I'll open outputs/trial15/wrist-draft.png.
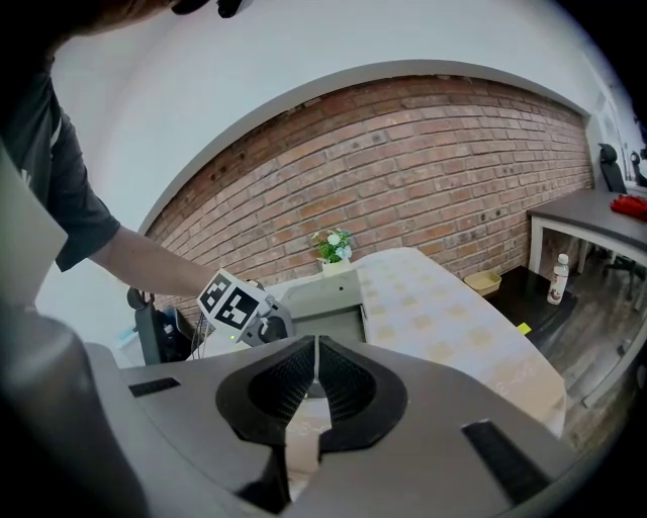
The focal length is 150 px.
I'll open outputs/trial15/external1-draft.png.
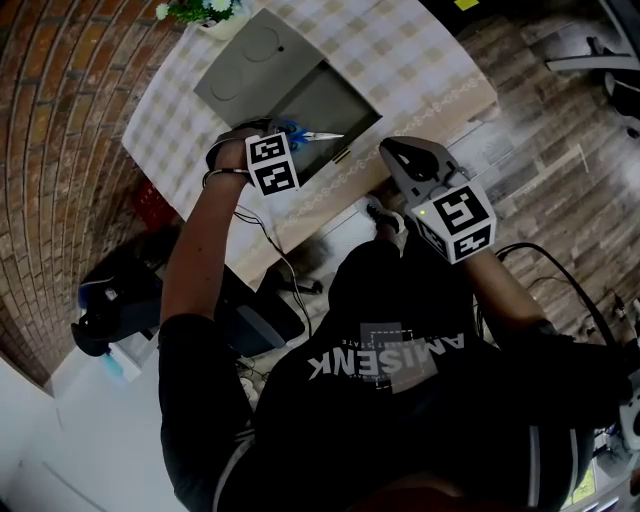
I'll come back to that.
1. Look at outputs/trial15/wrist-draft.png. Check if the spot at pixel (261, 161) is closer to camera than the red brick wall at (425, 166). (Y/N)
N
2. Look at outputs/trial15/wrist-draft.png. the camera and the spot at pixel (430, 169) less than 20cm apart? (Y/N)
N
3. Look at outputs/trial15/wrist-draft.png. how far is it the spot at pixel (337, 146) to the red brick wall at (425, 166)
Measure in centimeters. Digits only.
34.5
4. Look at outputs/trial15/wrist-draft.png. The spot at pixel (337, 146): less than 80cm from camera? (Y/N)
Y
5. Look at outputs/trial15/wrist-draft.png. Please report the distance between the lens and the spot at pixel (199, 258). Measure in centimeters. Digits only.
78.5
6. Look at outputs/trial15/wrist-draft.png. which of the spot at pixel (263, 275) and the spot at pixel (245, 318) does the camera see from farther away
spot at pixel (263, 275)
